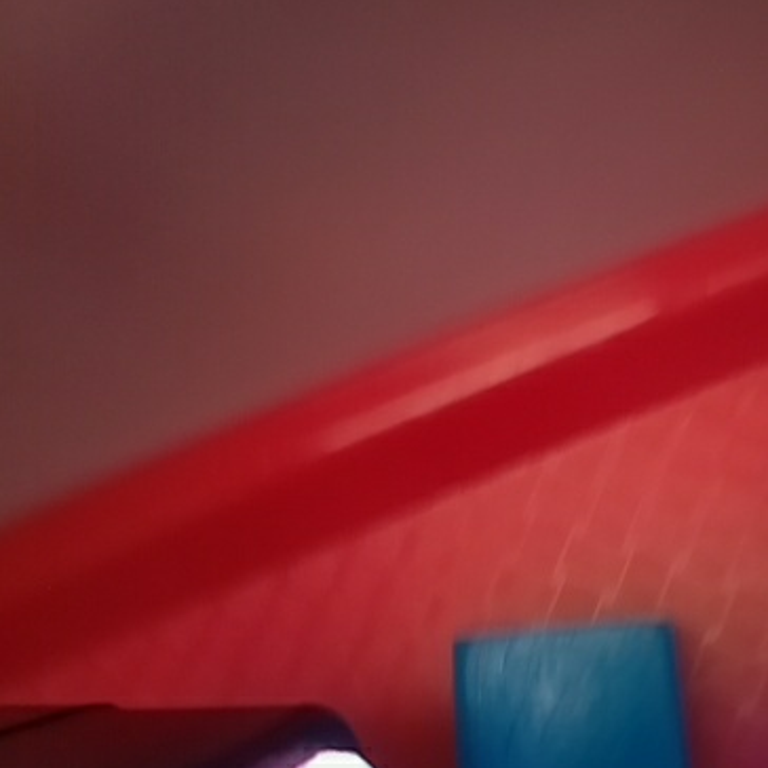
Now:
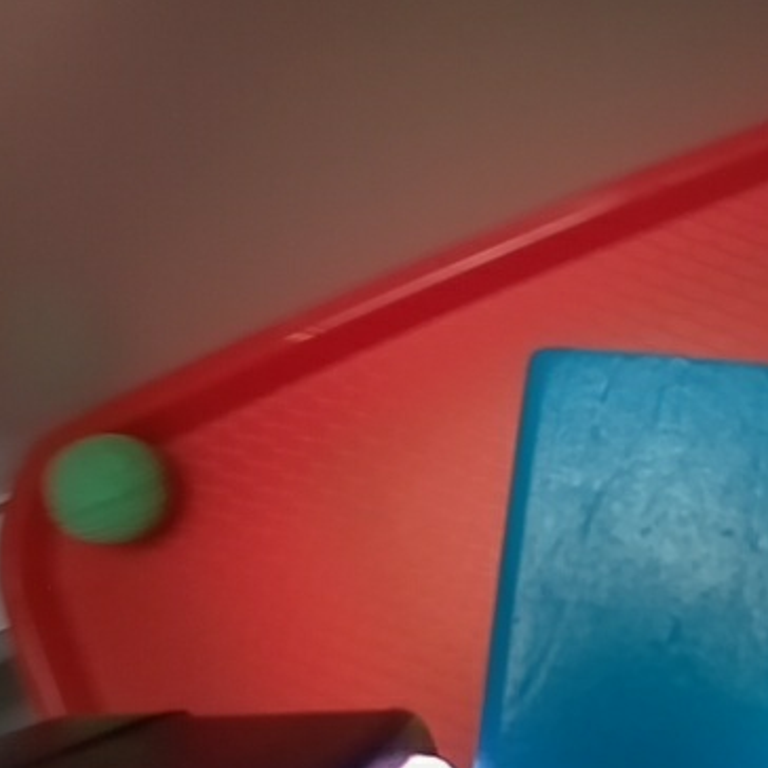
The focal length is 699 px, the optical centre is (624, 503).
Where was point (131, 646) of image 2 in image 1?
out of view
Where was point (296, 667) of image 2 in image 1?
out of view
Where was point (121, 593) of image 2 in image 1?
out of view
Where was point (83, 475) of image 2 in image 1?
out of view
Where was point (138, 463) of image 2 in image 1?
out of view
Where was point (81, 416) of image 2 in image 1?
out of view
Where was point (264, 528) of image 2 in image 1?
out of view
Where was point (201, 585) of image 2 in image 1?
out of view
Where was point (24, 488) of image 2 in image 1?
out of view
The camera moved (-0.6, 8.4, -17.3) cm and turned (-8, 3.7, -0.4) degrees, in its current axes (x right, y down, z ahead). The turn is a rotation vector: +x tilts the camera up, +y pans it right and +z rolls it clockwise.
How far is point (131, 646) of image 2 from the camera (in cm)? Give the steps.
Match in image 1: out of view, so can't triangulate
Depth by eye: about 26.8 cm
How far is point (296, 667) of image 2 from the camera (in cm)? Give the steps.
Match in image 1: out of view, so can't triangulate
Depth by eye: about 27.2 cm
